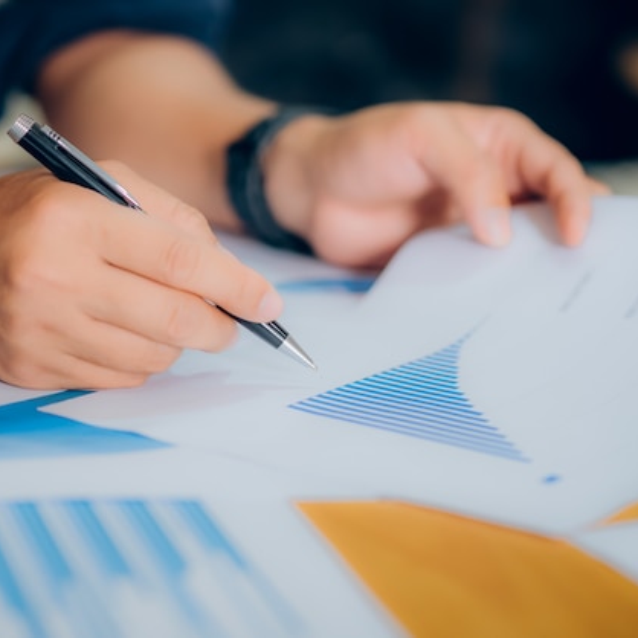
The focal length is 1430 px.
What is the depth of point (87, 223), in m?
0.448
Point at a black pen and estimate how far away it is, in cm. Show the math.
Location: (113, 191)
Endpoints: (16, 121), (315, 368)
Span in the image = √((315 − 16)² + (368 − 121)²) = 388 px
Actual span ≈ 12.5 cm
Distance = focal length × actual span / span in the image = 1430 × 12.5 / 388 = 46.1 cm
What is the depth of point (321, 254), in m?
0.612
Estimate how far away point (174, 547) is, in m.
0.394
